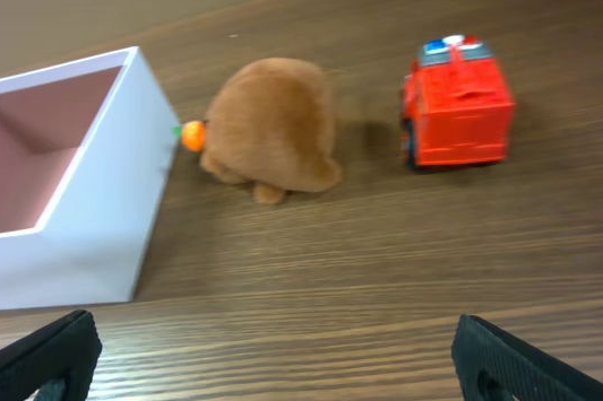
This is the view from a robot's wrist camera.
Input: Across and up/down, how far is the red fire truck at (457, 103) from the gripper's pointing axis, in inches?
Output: Shift 4.1 inches to the right and 1.3 inches up.
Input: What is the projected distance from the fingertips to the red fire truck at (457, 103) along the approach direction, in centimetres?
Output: I'd say 14.2 centimetres.
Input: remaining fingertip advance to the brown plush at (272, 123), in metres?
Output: The brown plush at (272, 123): 0.162 metres.
